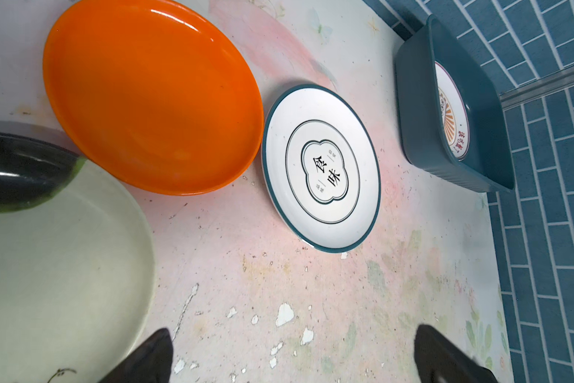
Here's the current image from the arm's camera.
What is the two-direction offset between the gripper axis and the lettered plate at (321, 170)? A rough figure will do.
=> Right by 4 centimetres, then down by 2 centimetres
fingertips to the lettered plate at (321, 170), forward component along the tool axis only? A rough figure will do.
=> 21 centimetres
